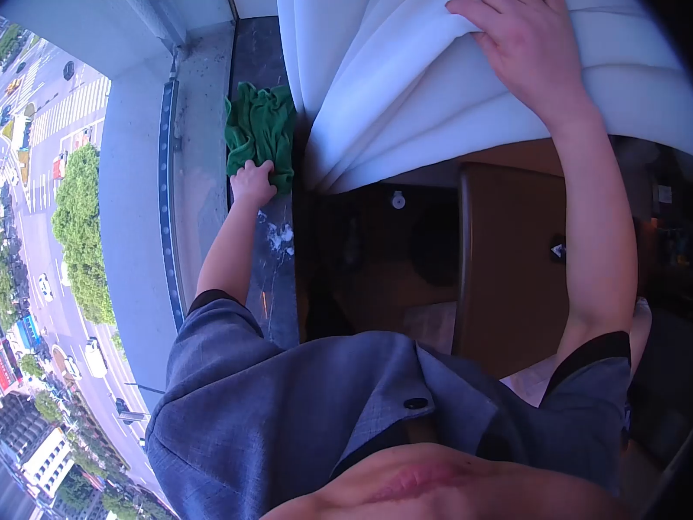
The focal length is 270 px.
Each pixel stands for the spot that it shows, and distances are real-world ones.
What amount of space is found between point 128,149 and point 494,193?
954 mm

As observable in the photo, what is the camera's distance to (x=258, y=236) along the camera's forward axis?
1.878 feet

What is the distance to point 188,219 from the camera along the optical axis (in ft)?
1.908

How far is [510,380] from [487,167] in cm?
104.2

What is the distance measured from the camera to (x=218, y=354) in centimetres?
19.0

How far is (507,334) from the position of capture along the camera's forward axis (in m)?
0.541

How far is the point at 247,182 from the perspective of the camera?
1.499ft

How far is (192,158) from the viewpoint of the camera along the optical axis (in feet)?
1.814

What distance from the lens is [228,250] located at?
358 millimetres

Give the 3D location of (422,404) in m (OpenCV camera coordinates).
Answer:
(0.056, 0.101, 0.164)

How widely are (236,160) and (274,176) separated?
0.093m

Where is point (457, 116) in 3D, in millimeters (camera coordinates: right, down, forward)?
(135, -169, 265)

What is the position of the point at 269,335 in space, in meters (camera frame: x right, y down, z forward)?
(-0.182, 0.181, 0.605)

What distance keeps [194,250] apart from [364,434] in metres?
0.614

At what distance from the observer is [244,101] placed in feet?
1.602

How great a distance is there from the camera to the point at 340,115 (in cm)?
40.5
